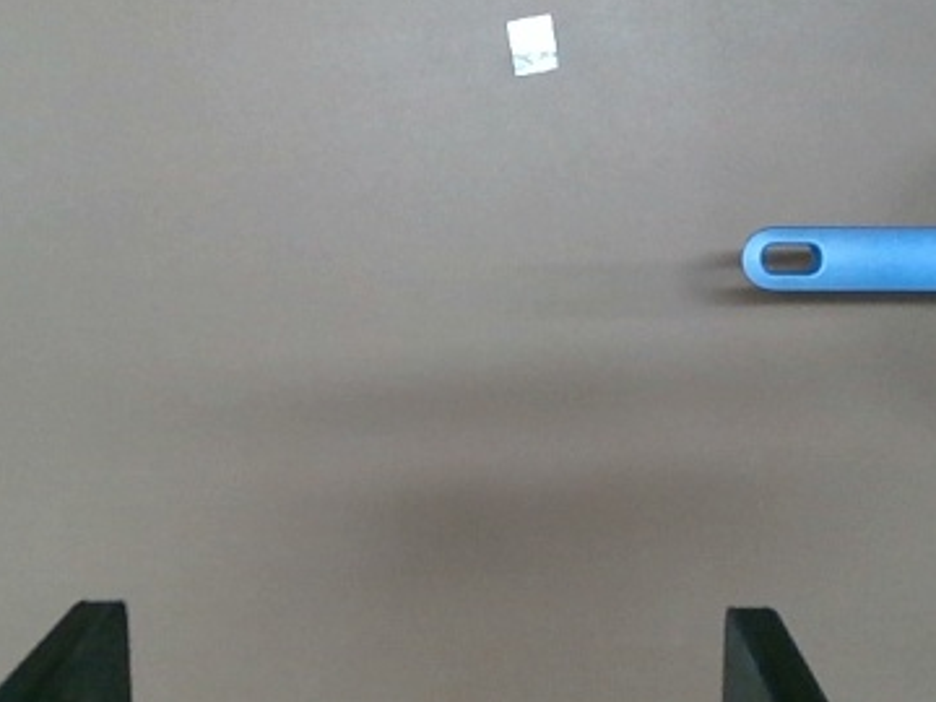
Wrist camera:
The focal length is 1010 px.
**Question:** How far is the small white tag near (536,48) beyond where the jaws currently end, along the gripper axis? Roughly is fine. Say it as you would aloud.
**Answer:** Forty-one centimetres.

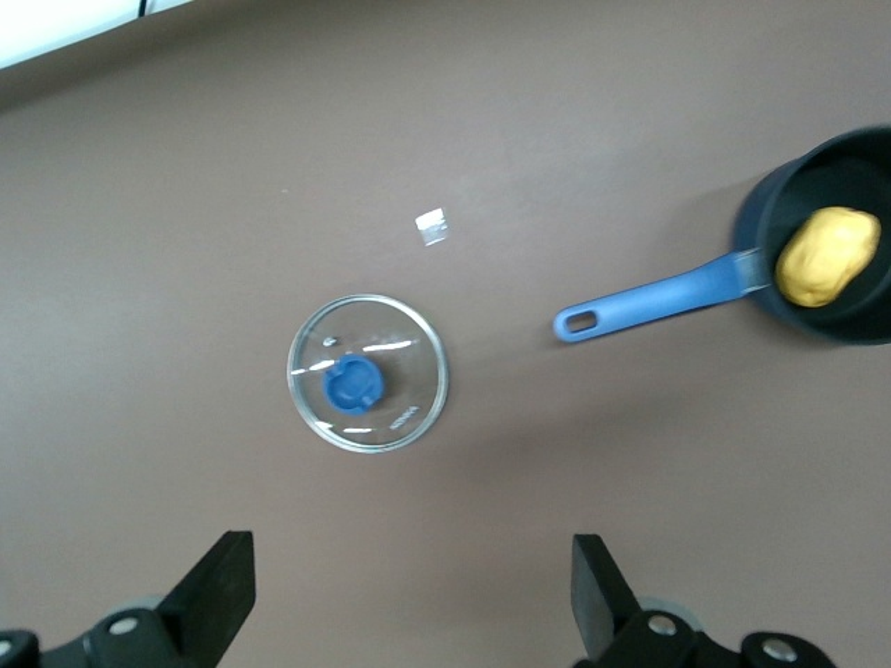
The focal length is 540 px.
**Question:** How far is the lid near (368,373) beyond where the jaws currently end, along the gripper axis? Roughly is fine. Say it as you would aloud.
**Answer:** Thirty-seven centimetres.

